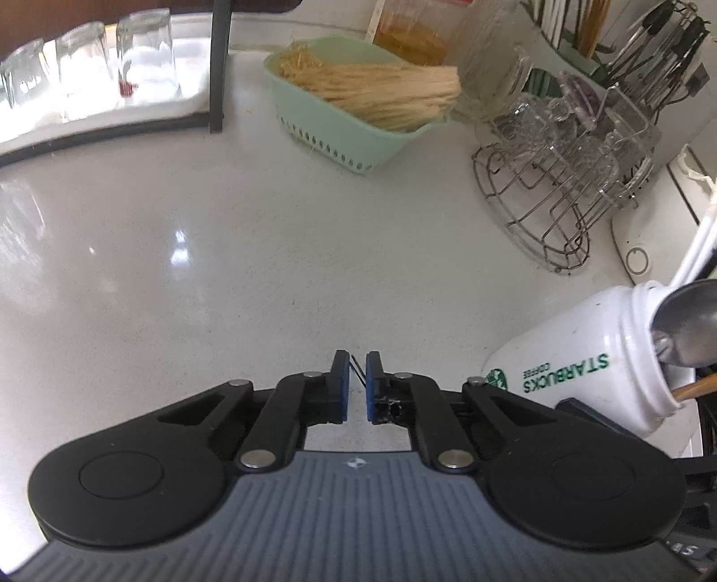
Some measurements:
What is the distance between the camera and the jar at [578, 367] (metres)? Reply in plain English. Estimated at 0.126 m.
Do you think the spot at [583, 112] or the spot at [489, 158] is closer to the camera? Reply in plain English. That's the spot at [583, 112].
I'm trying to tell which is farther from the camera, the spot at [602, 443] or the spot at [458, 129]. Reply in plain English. It's the spot at [458, 129].
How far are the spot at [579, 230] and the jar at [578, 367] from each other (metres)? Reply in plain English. About 0.288 m.
